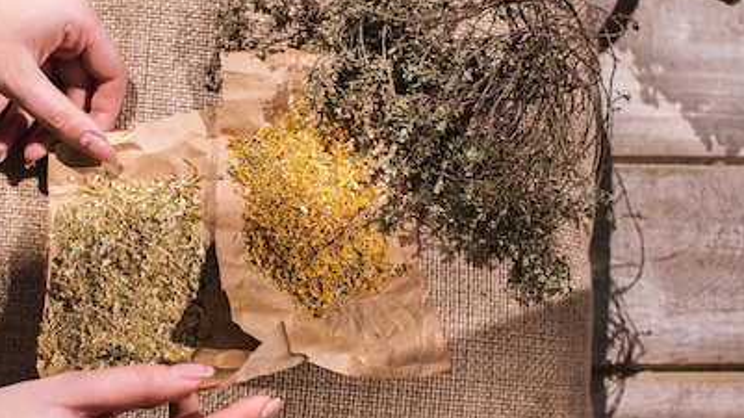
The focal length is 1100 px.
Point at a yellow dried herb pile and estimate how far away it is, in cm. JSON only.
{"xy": [310, 210], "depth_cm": 49.5}
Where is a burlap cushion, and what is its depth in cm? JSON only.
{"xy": [162, 28], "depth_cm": 55.8}
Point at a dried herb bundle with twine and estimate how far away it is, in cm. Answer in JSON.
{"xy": [442, 82], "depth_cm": 51.9}
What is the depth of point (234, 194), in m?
0.507
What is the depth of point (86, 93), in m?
0.547
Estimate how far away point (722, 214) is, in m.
0.673
